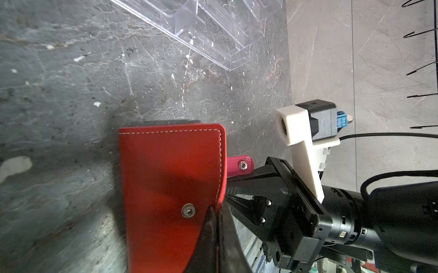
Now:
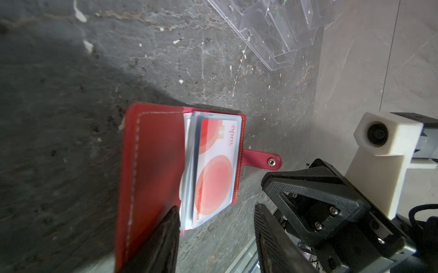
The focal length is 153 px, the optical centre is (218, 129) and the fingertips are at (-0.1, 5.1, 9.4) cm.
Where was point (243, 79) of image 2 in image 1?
[194, 86]
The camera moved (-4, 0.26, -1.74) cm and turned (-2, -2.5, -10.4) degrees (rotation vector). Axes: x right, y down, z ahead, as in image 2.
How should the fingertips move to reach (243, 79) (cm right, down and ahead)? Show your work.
In image 1: (194, 86)
Lens distortion: small
With the camera's turn undone = (194, 86) rotated by (2, 2.5, 10.4) degrees = (209, 77)
Shift in x = 209 − 243 = -34 px
Pixels from centre = 209 − 218 = -9 px
Depth = (focal length × move right − pixels from centre × move ahead) ÷ shift = (153 × (-4) − (-9) × (-1.74)) ÷ (-34) = (-612 − 15.66) ÷ (-34) = -627.66 ÷ (-34) = 18.5 cm
Right of the camera ≈ 3.1 cm
Down from the camera ≈ -5.6 cm
From the fingertips = (right, down, depth) − fingertips = (3.1, -5.6, 18.5) − (-0.1, 5.1, 9.4) = (3.2, -10.7, 9.1) cm
Would closing now pinch that exact spot? no
